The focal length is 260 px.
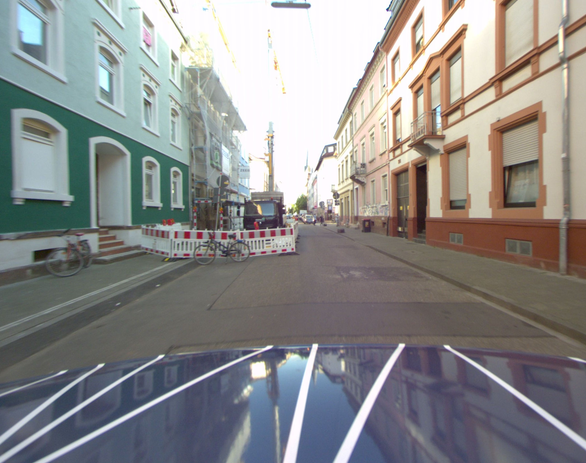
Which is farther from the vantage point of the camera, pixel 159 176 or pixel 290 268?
pixel 159 176

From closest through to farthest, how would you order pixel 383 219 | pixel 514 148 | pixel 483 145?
pixel 514 148 < pixel 483 145 < pixel 383 219

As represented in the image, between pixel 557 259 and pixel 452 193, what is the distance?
4520mm

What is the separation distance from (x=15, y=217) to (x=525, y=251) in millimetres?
11929

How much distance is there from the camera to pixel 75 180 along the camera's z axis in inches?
301

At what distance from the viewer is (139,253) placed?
10.1m

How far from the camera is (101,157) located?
381 inches

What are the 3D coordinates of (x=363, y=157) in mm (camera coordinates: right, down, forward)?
(6236, -6417, 21419)

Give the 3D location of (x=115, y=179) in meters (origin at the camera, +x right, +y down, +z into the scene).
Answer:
(-6.31, -1.91, 9.77)

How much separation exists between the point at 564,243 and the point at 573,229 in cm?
33

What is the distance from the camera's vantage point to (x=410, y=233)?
12409mm

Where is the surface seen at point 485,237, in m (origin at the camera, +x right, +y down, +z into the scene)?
(5.89, 0.18, 7.30)

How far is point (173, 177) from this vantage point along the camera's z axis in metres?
14.1

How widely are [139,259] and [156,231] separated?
2001mm

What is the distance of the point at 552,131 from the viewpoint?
201 inches

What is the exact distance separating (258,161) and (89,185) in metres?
41.5

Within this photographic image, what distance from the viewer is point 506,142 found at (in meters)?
6.59

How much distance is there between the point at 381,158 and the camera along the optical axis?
53.9ft

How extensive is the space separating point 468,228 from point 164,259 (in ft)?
33.6

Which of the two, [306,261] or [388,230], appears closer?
[306,261]

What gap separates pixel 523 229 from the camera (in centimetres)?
590

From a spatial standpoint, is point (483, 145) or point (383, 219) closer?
point (483, 145)

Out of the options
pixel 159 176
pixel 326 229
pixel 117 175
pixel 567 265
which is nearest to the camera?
pixel 567 265
